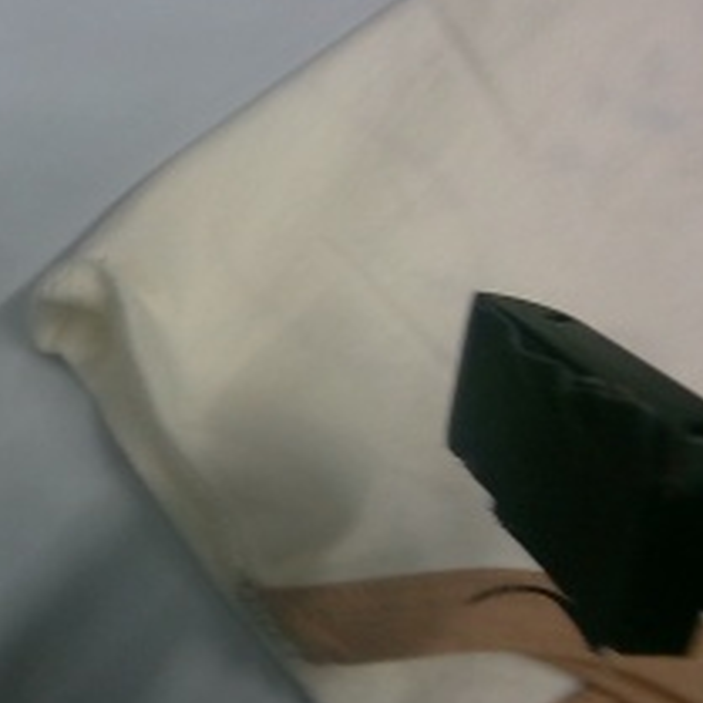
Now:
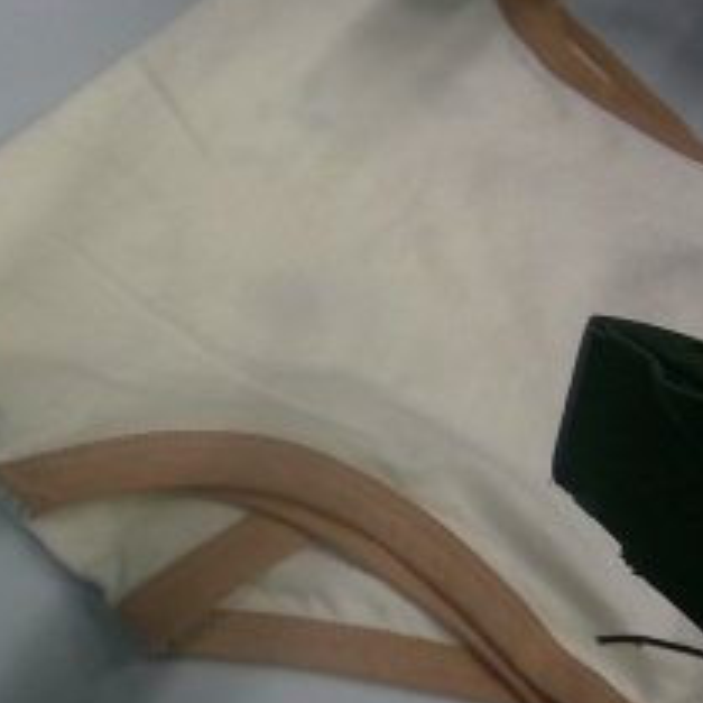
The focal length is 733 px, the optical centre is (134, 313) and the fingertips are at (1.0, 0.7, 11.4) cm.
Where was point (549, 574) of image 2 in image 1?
out of view
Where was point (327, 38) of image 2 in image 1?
[679, 4]
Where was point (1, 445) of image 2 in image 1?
[272, 561]
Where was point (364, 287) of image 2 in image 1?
out of view
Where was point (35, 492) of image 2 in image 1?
[322, 642]
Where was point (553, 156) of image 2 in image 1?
out of view
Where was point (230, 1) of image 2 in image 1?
out of view
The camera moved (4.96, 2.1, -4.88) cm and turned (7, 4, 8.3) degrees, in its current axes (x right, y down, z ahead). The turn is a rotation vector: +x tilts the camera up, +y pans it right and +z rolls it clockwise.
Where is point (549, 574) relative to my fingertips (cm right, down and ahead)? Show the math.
Match in image 1: out of view, so can't triangulate
Estimated depth ≈ 16.7 cm
Right of the camera = (x - centre x) · depth / focal length = (549 - 134) · 16.7 / 733 = 9.5 cm
Down from the camera = (y - centre y) · depth / focal length = (574 - 313) · 16.7 / 733 = 5.9 cm
From the fingertips = (right, down, depth) - fingertips = (9.5, 5.9, 16.7) - (1.0, 0.7, 11.4) = (8.5, 5.2, 5.3) cm
Between the fingers? no
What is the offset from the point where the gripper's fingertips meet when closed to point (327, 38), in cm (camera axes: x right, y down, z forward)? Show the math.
Match in image 1: (679, 4)
Lens distortion: small
Corrected for the turn = (679, 4) rotated by (-7, -4, -8.3) degrees = (542, 52)
Shift in x = 542 - 327 = 215 px
Pixels from centre = 542 - 134 = 408 px
Depth = (focal length · move right - pixels from centre · move ahead) / shift = (733 · 4.96 - 408 · (-4.88)) / 215 = (3635.68 - (-1991.04)) / 215 = 5626.72 / 215 = 26.2 cm
Right of the camera = (x - centre x) · depth / focal length = (327 - 134) · 26.2 / 733 = 6.9 cm
Down from the camera = (y - centre y) · depth / focal length = (38 - 313) · 26.2 / 733 = -9.8 cm
From the fingertips = (right, down, depth) - fingertips = (6.9, -9.8, 26.2) - (1.0, 0.7, 11.4) = (5.9, -10.5, 14.8) cm
Between the fingers? no
